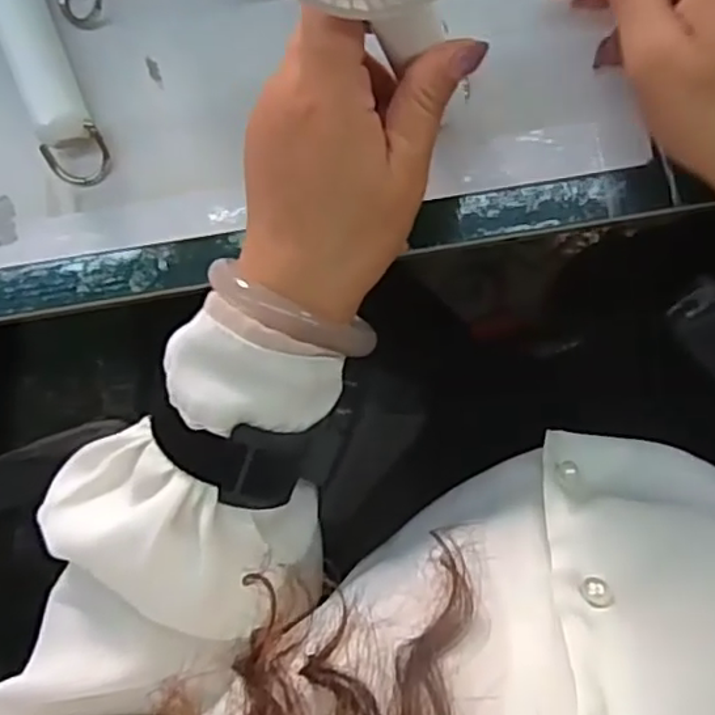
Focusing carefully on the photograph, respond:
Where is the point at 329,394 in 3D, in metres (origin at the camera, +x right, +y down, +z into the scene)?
(-0.009, 0.013, 0.301)

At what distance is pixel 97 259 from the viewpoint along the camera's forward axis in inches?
14.48

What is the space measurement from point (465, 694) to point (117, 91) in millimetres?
299

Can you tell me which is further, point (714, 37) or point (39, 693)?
point (39, 693)

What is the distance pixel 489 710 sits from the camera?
0.706ft

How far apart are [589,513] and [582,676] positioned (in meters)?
0.071

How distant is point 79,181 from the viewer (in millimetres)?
366

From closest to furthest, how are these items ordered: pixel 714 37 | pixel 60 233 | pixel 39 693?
pixel 714 37 → pixel 39 693 → pixel 60 233

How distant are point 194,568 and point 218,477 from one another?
1.32 inches

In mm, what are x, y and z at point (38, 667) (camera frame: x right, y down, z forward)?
(-123, 118, 329)

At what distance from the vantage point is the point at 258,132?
26.7 centimetres

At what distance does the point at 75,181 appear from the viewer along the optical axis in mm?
367

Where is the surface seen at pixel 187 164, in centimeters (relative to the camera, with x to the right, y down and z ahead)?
(-7.9, -9.4, 35.5)

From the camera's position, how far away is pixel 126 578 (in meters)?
0.296

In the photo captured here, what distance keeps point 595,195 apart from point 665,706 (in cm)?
19.7

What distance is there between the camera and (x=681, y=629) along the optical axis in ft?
0.714

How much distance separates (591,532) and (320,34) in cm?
19.5

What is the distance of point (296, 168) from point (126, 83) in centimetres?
14.9

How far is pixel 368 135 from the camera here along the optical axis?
0.255 metres

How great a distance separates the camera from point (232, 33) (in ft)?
1.163

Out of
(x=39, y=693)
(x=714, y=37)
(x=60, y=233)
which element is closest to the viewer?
(x=714, y=37)

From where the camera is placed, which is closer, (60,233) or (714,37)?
(714,37)
